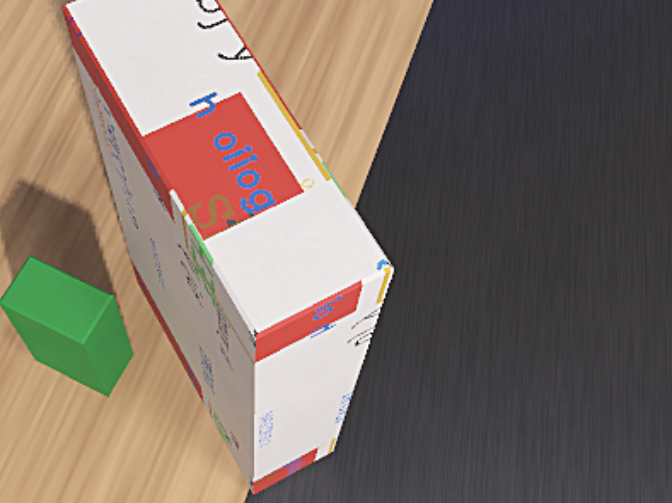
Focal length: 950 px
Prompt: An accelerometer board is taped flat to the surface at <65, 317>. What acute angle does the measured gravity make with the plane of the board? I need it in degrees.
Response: Roughly 90°.

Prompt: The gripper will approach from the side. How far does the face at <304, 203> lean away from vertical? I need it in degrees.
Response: Roughly 90°.

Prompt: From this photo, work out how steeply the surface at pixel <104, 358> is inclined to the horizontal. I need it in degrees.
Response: Roughly 90°.

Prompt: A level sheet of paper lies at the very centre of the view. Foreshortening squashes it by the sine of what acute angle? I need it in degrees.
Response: Roughly 64°.

